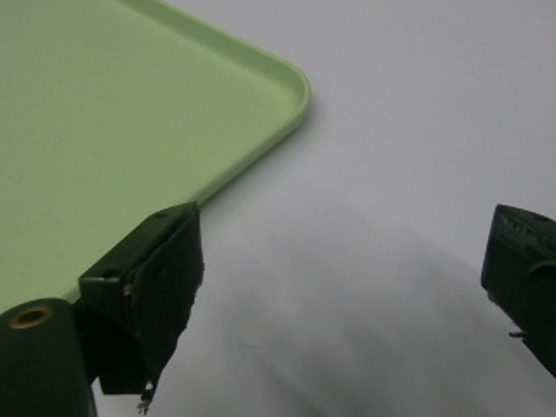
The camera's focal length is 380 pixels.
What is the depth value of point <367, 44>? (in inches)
About 9.5 in.

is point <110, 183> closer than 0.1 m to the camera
No.

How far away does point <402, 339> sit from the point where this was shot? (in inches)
About 5.0 in.

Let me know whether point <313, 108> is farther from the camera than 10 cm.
Yes.

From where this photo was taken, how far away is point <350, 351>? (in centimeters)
About 12.5 cm.

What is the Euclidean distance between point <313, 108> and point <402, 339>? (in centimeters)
About 12.7 cm.

